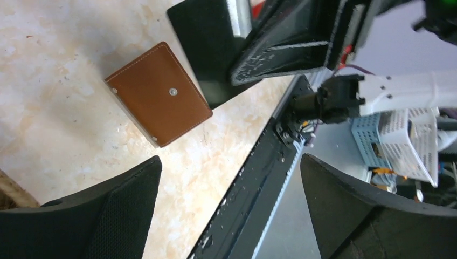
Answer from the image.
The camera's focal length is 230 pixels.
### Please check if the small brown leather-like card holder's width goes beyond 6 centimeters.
Yep.

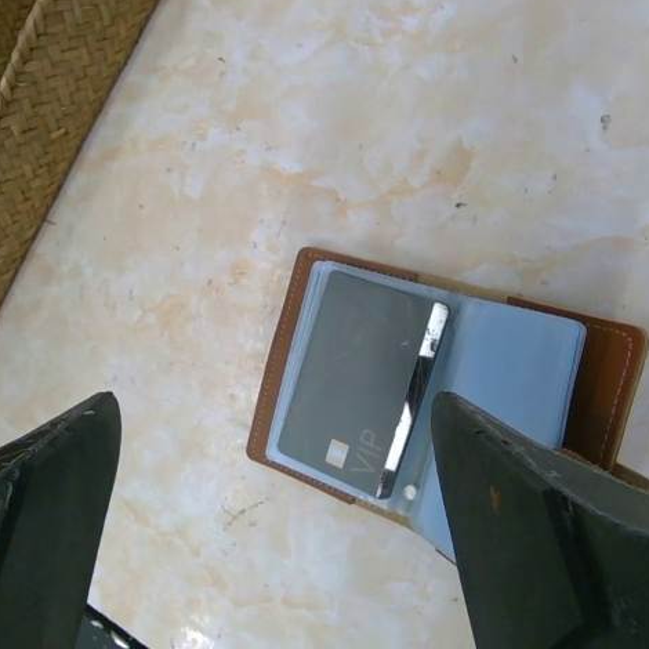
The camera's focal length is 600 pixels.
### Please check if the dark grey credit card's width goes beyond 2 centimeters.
Yep.

